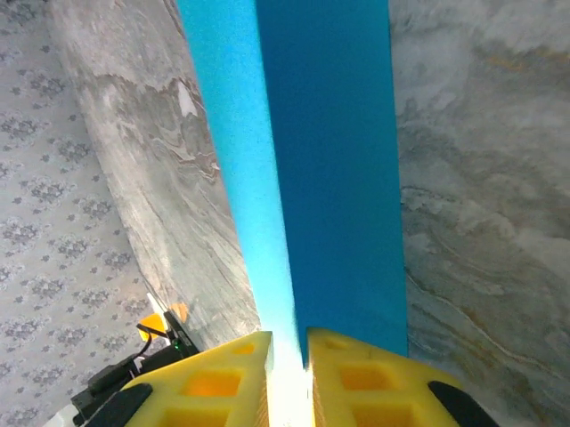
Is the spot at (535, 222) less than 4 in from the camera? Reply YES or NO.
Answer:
YES
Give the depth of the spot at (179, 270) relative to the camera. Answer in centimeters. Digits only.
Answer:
35.8
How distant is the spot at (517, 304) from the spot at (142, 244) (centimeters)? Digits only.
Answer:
54.7
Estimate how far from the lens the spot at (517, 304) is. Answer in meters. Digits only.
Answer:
0.069
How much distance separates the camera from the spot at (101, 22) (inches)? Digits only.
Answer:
10.3
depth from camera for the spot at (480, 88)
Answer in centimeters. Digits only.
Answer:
6.0
